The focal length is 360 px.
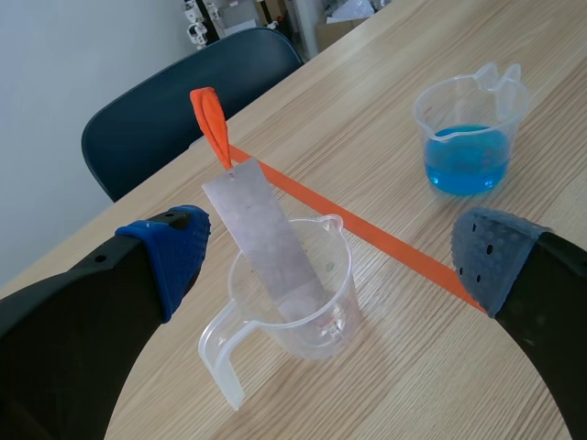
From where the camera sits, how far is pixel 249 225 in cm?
27.4

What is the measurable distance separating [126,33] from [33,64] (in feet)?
1.348

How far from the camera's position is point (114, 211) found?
20.96 inches

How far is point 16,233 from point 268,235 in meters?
1.060

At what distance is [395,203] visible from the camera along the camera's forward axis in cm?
37.9

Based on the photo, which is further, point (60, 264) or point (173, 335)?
point (60, 264)

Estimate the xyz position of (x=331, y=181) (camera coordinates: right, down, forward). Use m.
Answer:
(0.042, -0.054, 0.433)

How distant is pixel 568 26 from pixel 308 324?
56.8 cm

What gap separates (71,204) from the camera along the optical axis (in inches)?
46.25

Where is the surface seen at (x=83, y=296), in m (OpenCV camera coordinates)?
(-0.042, 0.014, 0.071)

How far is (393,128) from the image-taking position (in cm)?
46.1

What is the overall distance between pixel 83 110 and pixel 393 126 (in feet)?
3.786

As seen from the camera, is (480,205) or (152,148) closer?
(480,205)

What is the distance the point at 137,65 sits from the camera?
1401 millimetres

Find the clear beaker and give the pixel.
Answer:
(335, 303)

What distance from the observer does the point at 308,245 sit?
0.292 meters

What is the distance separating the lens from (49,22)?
3.610ft

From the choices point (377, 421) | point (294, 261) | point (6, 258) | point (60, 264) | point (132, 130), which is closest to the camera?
point (377, 421)
